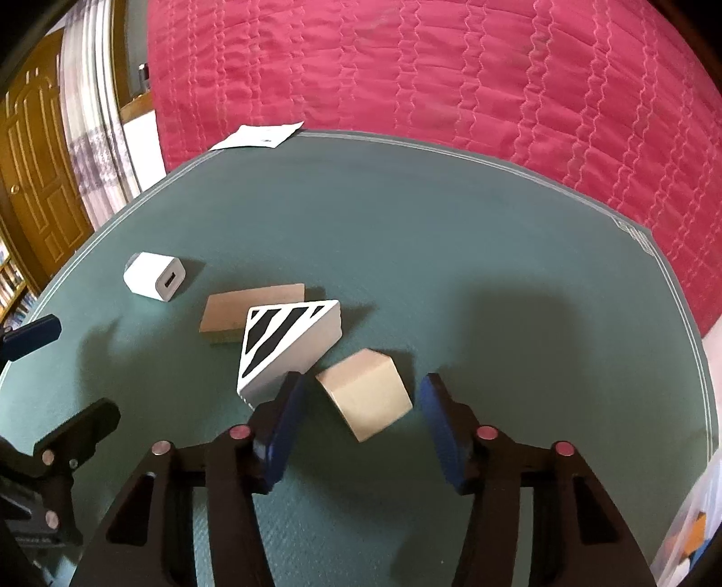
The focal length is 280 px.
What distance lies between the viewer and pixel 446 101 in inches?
13.15

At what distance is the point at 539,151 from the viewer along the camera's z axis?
12.83 inches

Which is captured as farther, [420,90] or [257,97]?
[257,97]

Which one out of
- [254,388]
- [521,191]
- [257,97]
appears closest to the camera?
[254,388]

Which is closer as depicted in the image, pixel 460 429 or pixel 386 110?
pixel 460 429

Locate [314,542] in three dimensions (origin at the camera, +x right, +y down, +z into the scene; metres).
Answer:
(-0.019, 0.096, 0.081)

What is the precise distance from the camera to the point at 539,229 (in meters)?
0.223

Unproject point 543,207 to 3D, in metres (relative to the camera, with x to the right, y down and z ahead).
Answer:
(0.206, -0.111, 0.254)

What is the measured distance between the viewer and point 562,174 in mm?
331

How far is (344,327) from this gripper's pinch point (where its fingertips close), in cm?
3.5

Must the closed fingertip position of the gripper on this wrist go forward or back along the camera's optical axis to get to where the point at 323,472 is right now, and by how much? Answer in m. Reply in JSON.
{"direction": "back", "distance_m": 0.027}

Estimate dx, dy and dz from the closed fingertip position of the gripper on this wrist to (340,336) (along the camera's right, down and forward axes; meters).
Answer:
(-0.012, -0.021, 0.011)

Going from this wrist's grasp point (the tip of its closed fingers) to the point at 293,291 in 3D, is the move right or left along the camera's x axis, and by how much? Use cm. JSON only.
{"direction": "left", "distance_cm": 3.8}

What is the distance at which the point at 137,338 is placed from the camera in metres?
0.142

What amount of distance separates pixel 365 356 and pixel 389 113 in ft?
1.392

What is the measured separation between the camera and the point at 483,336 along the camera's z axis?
0.148 metres

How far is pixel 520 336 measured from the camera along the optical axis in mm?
147

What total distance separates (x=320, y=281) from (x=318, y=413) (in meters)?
0.084

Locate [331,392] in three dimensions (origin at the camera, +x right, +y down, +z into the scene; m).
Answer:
(-0.012, 0.035, 0.107)

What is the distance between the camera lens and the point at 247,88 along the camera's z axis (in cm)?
40.1

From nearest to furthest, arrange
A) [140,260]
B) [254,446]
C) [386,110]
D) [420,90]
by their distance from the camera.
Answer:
[254,446] → [140,260] → [420,90] → [386,110]

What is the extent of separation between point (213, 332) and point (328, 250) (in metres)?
0.098

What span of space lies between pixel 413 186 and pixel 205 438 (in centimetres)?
27.1

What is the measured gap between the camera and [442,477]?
0.329 ft

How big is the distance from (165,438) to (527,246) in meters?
0.287

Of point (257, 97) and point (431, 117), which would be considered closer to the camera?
point (431, 117)
